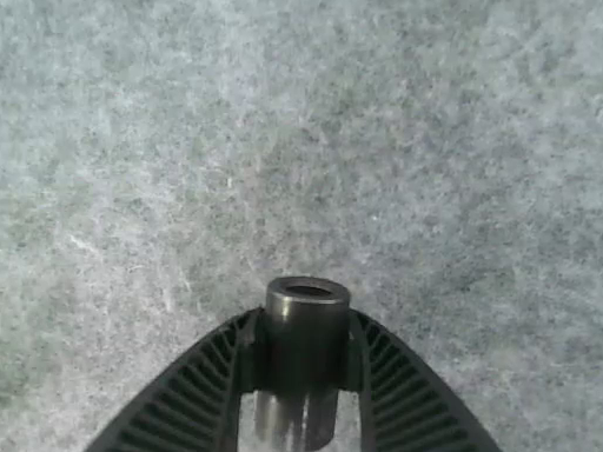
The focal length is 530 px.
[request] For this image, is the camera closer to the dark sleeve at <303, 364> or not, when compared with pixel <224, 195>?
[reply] yes
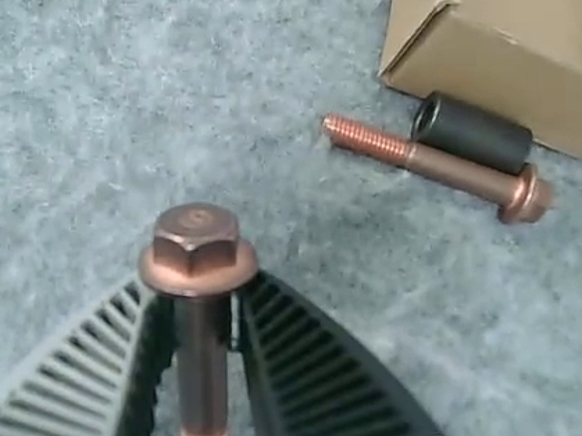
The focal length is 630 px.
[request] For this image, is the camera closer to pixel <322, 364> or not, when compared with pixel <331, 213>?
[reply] yes
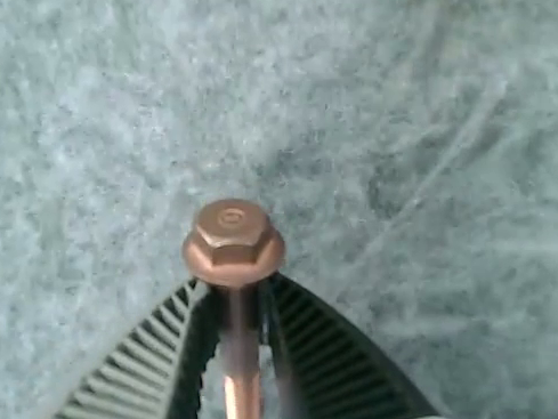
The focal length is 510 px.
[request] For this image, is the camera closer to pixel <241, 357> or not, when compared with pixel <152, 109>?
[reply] yes
